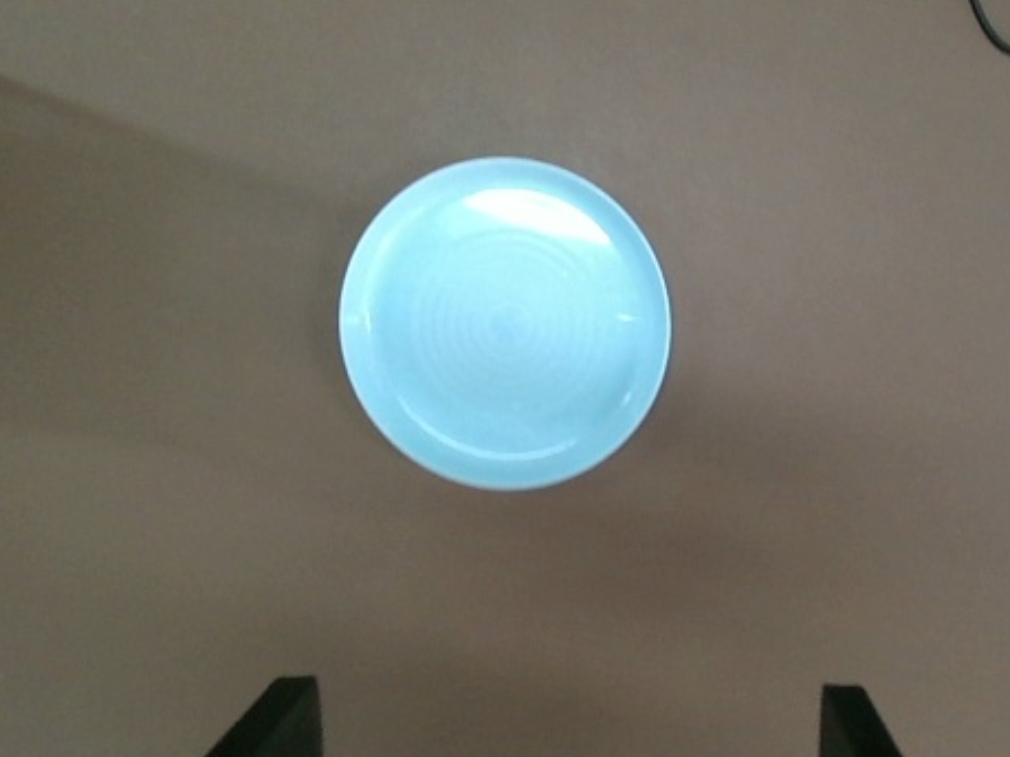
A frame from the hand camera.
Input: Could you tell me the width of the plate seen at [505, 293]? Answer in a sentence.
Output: The plate seen at [505, 293] is roughly 18.6 centimetres across.
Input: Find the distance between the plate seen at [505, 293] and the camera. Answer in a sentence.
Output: The camera is separated from the plate seen at [505, 293] by 48.9 centimetres.
